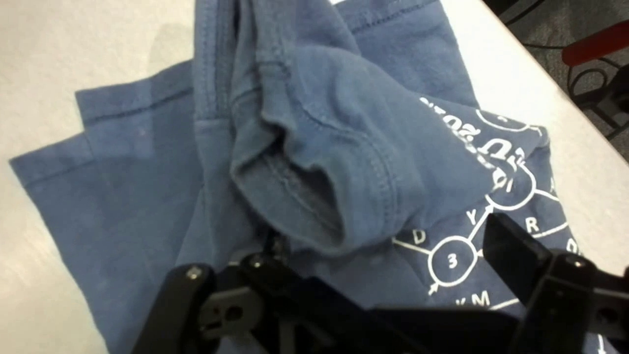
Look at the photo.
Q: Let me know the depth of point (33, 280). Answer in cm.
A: 19 cm
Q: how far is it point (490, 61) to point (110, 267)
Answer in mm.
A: 245 mm
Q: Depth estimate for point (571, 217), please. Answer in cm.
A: 22 cm
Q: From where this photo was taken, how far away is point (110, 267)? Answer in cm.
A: 19 cm
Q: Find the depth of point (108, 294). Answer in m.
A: 0.19 m
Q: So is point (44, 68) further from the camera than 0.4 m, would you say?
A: no
